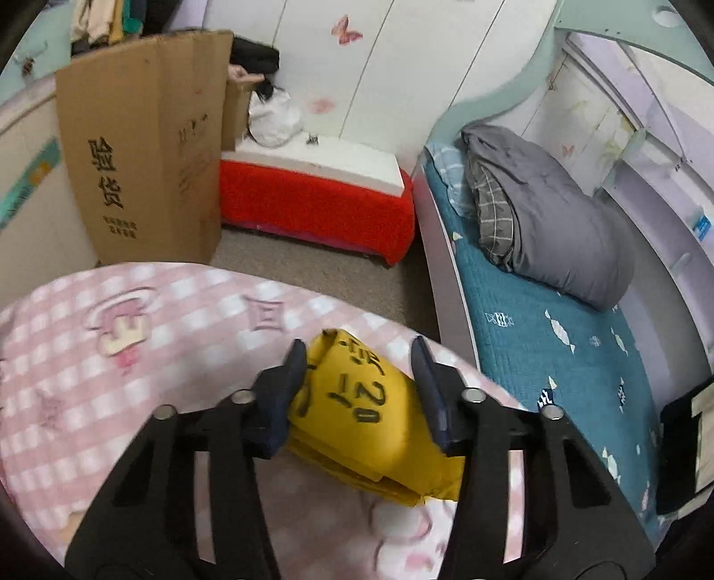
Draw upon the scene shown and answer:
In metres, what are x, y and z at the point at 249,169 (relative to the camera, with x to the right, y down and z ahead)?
(-0.385, -0.370, 0.866)

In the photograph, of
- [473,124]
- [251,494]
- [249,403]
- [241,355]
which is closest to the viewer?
[251,494]

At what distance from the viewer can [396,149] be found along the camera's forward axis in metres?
1.162

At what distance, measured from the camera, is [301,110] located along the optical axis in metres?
1.021

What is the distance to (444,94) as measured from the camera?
0.945 meters

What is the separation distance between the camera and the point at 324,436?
0.081 metres

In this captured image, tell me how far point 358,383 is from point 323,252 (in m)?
1.100

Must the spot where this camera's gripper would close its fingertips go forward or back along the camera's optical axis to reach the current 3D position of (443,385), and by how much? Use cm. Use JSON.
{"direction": "back", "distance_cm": 4.6}

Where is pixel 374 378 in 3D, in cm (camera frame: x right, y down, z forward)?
(0.6, 4.0, 10.0)

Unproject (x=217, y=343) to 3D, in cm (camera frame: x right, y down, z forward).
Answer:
(-7.5, 3.7, 12.9)

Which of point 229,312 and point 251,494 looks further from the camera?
point 229,312

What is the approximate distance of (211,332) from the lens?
0.131m

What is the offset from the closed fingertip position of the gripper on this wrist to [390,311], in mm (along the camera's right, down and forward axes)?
(124, 111, 955)

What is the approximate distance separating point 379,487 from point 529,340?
27.27 inches

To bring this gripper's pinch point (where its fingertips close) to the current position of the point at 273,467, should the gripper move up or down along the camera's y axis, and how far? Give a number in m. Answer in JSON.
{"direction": "down", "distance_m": 0.051}

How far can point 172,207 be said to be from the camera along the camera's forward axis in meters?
0.564

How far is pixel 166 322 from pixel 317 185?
0.865 metres

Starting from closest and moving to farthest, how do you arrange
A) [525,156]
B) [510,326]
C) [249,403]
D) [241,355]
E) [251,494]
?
[251,494]
[249,403]
[241,355]
[510,326]
[525,156]

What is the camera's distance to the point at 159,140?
423mm

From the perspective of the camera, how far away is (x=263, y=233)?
114.7cm

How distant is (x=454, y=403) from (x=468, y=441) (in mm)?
15

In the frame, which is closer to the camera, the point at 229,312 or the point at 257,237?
the point at 229,312

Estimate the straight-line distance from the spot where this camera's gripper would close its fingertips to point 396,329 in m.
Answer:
0.046

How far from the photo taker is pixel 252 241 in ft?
3.606

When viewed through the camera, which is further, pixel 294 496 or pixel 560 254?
pixel 560 254

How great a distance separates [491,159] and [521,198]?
22.4cm

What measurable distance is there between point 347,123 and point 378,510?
4.083 feet
